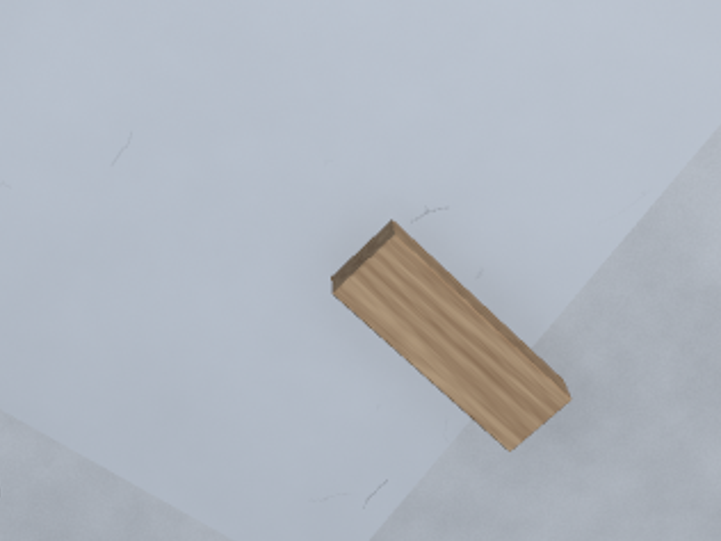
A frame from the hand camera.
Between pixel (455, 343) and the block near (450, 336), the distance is 3 mm.
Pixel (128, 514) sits 379 mm from the camera.
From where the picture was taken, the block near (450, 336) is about 339 mm away.
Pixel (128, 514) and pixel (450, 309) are 137 mm apart.
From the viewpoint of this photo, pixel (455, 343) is 340 mm away.
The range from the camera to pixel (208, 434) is 367 mm.
